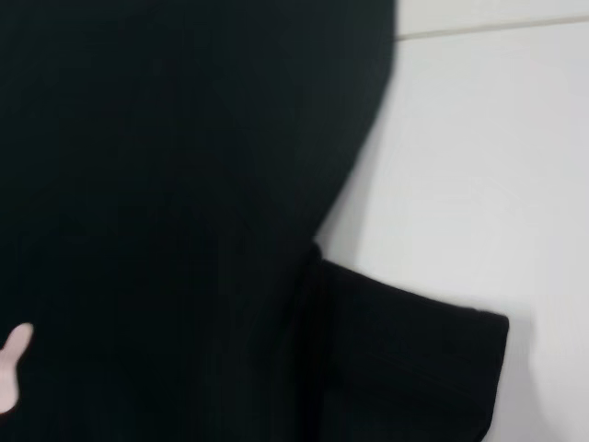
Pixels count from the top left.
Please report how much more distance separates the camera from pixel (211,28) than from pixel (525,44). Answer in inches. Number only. 3.0
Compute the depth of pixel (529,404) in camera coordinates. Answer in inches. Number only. 8.3
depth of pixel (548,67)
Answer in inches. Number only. 10.8
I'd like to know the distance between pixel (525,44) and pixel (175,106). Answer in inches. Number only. 7.8
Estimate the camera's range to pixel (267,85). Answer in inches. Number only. 12.7
